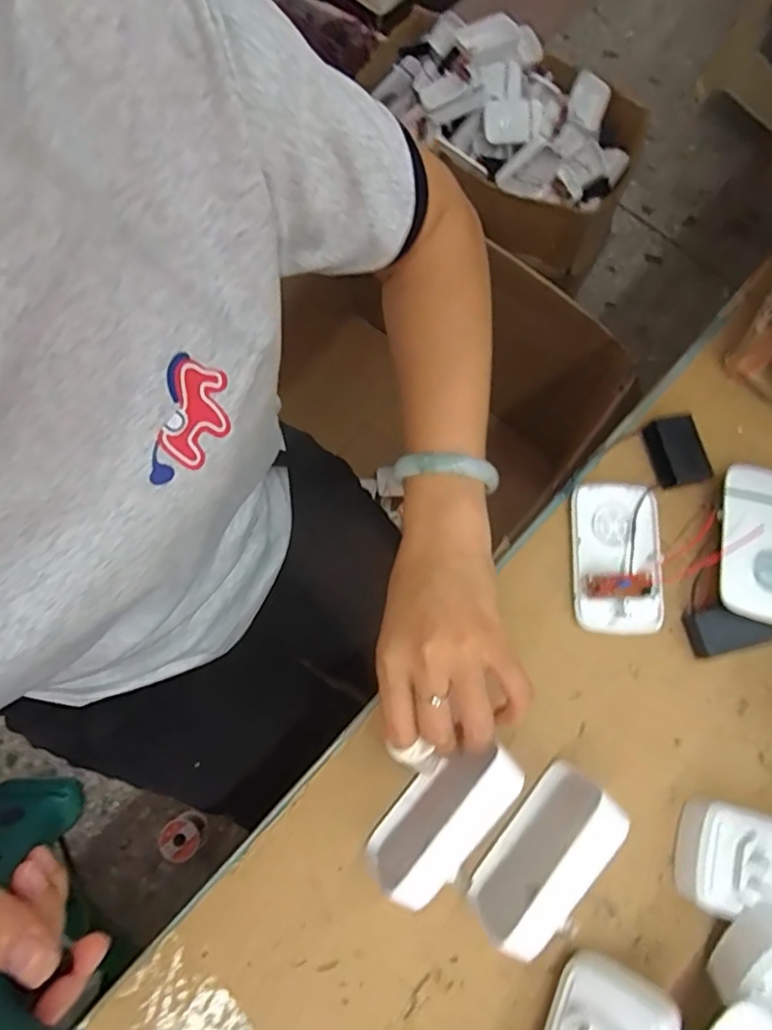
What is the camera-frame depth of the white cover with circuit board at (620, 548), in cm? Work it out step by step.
Opposite edges: (615, 482), (618, 635)
True size across the view ≈ 10.0 cm
Size in pixels = √((618 − 615)² + (635 − 482)²) = 153 px
Focal length ≈ 590 px
Depth = focal length × true size ÷ size in pixels = 590 × 10.0 ÷ 153 = 38.6 cm
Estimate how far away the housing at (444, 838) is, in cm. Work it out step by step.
Opposite edges: (500, 746), (384, 894)
True size across the view ≈ 10.3 cm
Size in pixels = √((500 − 384)² + (894 − 746)²) = 188 px
Depth = focal length × true size ÷ size in pixels = 590 × 10.3 ÷ 188 = 32.3 cm
